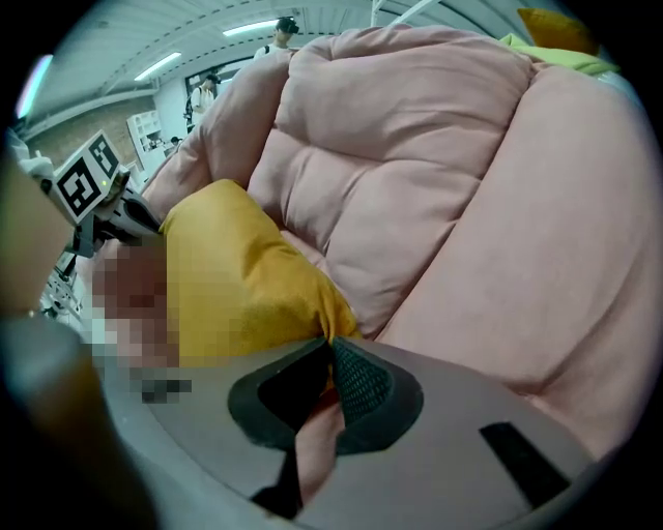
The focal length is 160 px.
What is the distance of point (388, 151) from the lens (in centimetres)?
14.1

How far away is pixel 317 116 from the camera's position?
168 mm

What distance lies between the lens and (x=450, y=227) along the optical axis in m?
0.115

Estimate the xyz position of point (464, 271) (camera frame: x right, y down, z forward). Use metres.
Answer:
(0.085, 0.006, 0.082)

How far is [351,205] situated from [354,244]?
0.047 meters

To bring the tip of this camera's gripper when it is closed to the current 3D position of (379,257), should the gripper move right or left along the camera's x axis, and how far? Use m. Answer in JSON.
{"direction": "right", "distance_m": 0.053}

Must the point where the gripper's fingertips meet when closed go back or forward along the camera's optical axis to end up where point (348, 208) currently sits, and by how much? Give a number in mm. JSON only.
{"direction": "forward", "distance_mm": 68}

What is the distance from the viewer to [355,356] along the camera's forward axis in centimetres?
8.3

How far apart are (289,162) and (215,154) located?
160 mm

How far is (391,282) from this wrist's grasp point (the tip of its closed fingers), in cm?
7.8

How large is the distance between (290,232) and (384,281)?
0.182 m

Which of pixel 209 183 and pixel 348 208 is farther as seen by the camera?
pixel 209 183

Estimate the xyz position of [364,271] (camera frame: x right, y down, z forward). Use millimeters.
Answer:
(33, 9, 155)

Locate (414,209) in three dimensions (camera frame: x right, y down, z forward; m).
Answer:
(0.076, -0.048, 0.130)

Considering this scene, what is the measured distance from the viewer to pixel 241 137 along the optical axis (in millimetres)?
221

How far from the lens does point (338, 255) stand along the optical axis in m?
0.179

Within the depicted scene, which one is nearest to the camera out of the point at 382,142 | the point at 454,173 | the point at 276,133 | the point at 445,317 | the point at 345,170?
the point at 445,317

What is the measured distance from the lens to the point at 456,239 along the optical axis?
10.0cm

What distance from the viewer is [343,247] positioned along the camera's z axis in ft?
0.572

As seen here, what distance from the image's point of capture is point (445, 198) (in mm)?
115

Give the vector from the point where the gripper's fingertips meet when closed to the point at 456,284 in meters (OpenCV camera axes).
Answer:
(0.087, -0.039, -0.022)

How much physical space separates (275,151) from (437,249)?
28.1cm

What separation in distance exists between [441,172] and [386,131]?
7.0 centimetres

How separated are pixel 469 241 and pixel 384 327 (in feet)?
0.346

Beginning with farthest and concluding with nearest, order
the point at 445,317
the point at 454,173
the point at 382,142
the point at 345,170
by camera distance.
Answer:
the point at 345,170
the point at 382,142
the point at 454,173
the point at 445,317

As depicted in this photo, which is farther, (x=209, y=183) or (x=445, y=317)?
(x=209, y=183)
